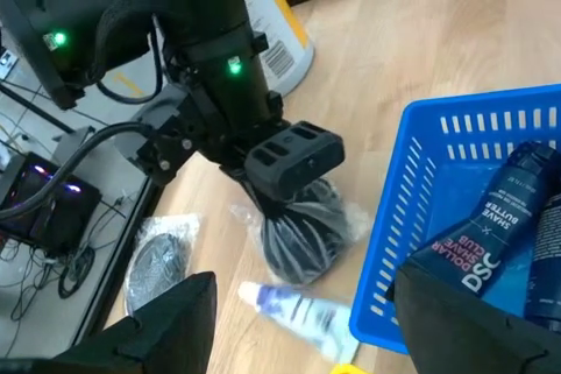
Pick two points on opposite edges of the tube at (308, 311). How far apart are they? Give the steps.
True span: about 7.8 cm
Opposite edges: (267, 284), (359, 346)
Span in the image = sqrt((359 - 267)^2 + (346 - 284)^2) = 111 px
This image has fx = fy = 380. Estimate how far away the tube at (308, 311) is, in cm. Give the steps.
Depth = focal length * true span / span in the image = 380 * 7.8 / 111 = 26.7 cm
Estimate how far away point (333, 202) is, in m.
0.298
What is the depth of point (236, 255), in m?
0.346
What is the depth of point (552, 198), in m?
0.205
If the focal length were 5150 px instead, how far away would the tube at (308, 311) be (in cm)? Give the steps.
Depth = focal length * true span / span in the image = 5150 * 7.8 / 111 = 361.9 cm
